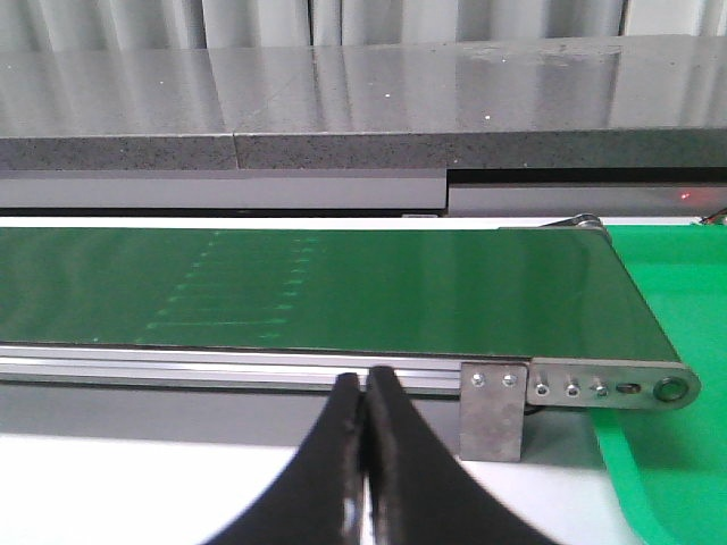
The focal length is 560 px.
Which side of the green conveyor belt at x=508, y=292 do I nudge, right or left, so it ends up farther from the middle of the image? left
For the green conveyor belt at x=508, y=292 to come early in a sideways sweep across the picture, which side should the sweep start on, right or left? right
